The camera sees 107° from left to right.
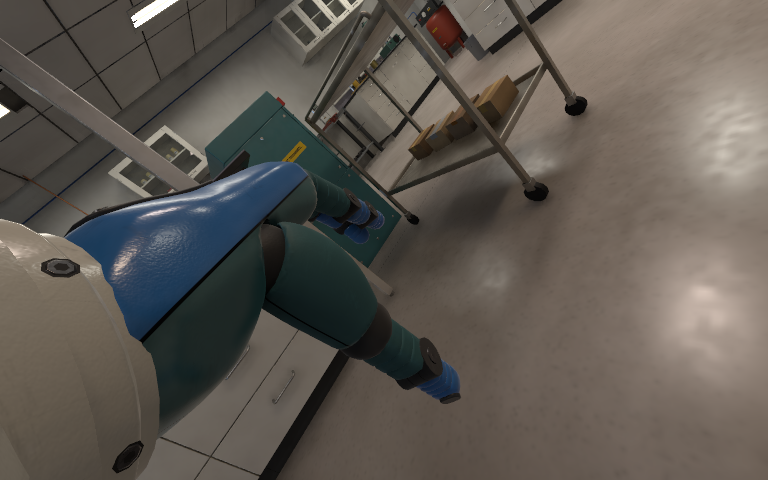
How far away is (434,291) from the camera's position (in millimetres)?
1190

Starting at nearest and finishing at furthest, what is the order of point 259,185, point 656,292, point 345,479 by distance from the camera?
point 259,185, point 656,292, point 345,479

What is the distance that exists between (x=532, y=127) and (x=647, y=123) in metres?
0.59

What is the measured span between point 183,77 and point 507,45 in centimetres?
400.4

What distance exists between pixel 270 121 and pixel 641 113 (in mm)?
1697

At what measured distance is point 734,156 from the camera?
2.183 feet

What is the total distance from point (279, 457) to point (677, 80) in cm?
200.7

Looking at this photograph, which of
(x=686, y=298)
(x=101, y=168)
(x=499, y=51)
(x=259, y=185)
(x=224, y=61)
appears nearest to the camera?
(x=259, y=185)

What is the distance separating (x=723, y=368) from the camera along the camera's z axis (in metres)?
0.47

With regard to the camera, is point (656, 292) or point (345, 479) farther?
point (345, 479)

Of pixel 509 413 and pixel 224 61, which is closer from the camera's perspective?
pixel 509 413

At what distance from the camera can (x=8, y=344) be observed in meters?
0.03

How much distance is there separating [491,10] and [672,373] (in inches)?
135.95

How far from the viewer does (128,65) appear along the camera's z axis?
303.2cm

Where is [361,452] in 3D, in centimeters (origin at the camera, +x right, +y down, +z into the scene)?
(-7.3, 68.6, 92.5)

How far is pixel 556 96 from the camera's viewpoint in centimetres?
149.0

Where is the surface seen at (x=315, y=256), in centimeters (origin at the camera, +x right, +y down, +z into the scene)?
(-2.0, 0.5, 8.5)

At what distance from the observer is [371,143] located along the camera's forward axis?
15.055ft

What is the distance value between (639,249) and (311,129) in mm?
4599

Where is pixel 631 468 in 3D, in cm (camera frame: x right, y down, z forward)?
(41.0, 37.8, 47.5)

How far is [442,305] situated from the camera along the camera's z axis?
1095 millimetres

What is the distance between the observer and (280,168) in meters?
0.11

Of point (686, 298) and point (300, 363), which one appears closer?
point (686, 298)
